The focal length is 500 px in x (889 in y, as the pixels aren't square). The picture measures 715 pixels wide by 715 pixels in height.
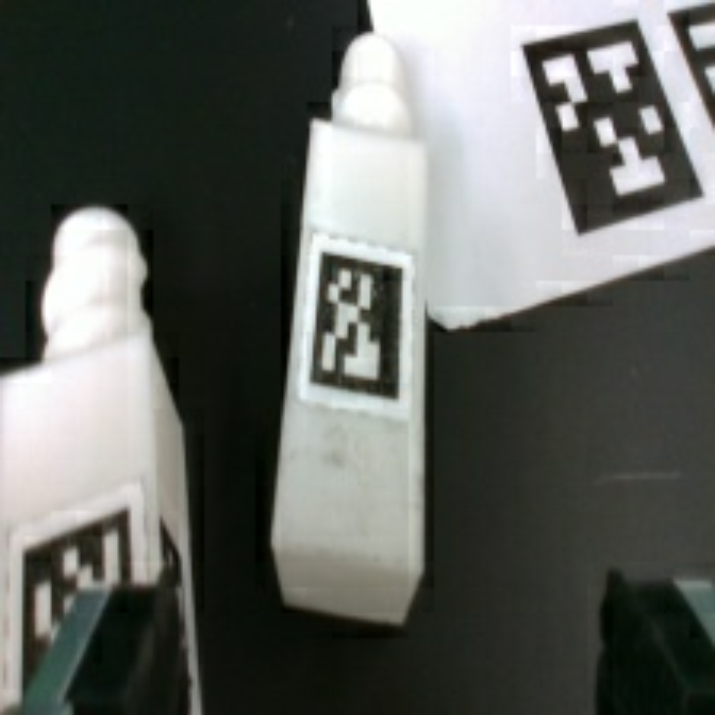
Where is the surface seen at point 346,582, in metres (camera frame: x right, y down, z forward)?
(-0.003, 0.027, 0.105)

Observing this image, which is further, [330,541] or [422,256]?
[422,256]

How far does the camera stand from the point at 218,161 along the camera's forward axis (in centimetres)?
16.4

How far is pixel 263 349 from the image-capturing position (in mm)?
146

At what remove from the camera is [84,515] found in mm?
97

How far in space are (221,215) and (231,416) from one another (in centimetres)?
3.9

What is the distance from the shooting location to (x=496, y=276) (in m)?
0.158

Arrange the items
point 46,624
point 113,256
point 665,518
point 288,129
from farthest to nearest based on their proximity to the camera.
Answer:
point 288,129 → point 665,518 → point 113,256 → point 46,624

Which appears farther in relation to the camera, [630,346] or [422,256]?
[630,346]

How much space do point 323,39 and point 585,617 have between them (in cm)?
13.5

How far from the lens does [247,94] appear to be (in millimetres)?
172

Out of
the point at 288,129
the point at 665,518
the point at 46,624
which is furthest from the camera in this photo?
the point at 288,129

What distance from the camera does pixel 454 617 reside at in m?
0.128

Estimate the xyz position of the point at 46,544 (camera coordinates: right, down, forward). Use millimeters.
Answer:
(-59, 20, 95)

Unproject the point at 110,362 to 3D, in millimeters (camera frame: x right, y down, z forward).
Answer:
(-52, 1, 105)

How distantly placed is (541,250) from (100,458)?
0.424ft

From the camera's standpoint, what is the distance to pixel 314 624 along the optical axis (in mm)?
126

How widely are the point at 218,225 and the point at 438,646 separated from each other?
0.095m

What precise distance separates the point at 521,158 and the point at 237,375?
103mm

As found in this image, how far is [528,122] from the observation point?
0.177m

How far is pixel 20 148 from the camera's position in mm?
160

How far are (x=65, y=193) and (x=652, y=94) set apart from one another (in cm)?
20.2
